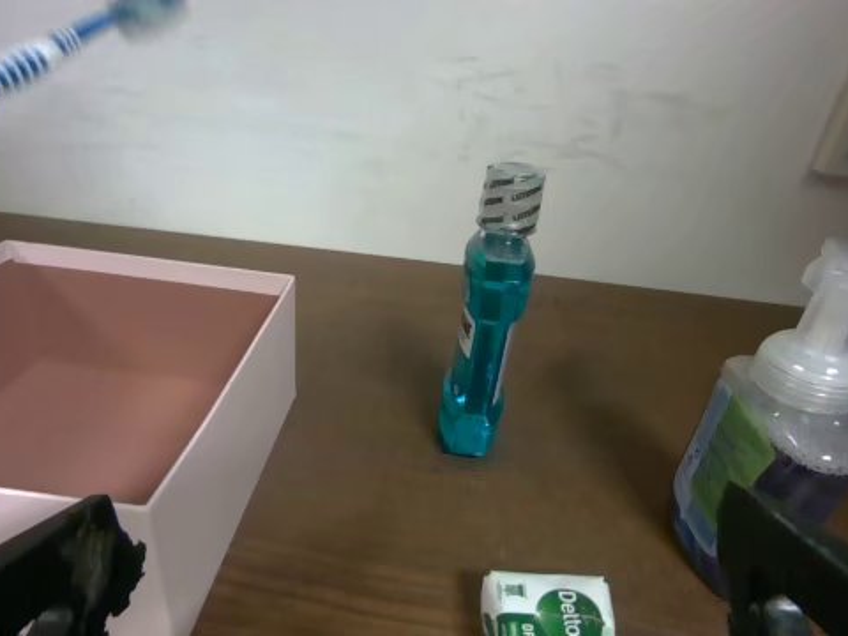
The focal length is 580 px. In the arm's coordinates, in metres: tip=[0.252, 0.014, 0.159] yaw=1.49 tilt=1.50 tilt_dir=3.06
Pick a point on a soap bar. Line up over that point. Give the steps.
Soap bar: pixel (532, 603)
Where the gripper would land: below the image
Gap right in the image ~ 0.069 m
Gap up in the image ~ 0.087 m
Image right, in the arm's axes = (cos(yaw), sin(yaw)) = (cos(1.49), sin(1.49)) = (0.081, 0.997)
Image up, in the arm's axes = (-sin(yaw), cos(yaw)) = (-0.997, 0.081)
Move = gap right * image right + gap up * image up = 0.069 * (0.081, 0.997) + 0.087 * (-0.997, 0.081) = (-0.081, 0.076) m
Goal = tip + move = (0.252, 0.014) + (-0.081, 0.076) = (0.171, 0.090) m
Length of the move = sqrt((-0.081)**2 + 0.076**2) = 0.111 m
Already lined up (within 0.02 m)? 0.111 >= 0.02, so no
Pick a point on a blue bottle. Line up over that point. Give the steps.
Blue bottle: pixel (497, 255)
Where the gripper would land: below the image
Gap right in the image ~ 0.054 m
Gap up in the image ~ 0.211 m
Image right, in the arm's axes = (cos(yaw), sin(yaw)) = (cos(1.49), sin(1.49)) = (0.081, 0.997)
Image up, in the arm's axes = (-sin(yaw), cos(yaw)) = (-0.997, 0.081)
Move = gap right * image right + gap up * image up = 0.054 * (0.081, 0.997) + 0.211 * (-0.997, 0.081) = (-0.206, 0.071) m
Goal = tip + move = (0.252, 0.014) + (-0.206, 0.071) = (0.046, 0.085) m
Length of the move = sqrt((-0.206)**2 + 0.071**2) = 0.218 m
Already lined up (within 0.02 m)? 0.218 >= 0.02, so no
